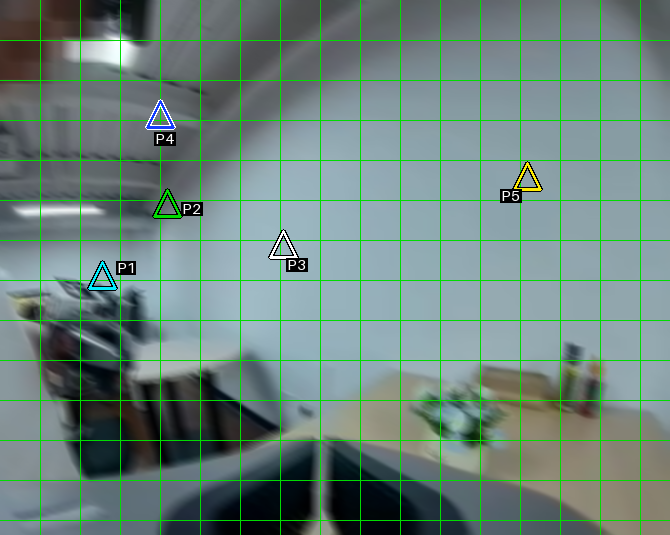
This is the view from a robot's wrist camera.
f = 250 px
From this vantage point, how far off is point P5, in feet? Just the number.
2.5

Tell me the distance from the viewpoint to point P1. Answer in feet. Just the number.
12.7

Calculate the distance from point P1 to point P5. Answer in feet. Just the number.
20.2

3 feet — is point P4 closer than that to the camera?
No

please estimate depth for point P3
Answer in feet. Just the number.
5.2

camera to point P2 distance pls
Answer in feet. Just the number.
10.9

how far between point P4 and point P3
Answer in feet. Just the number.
6.0

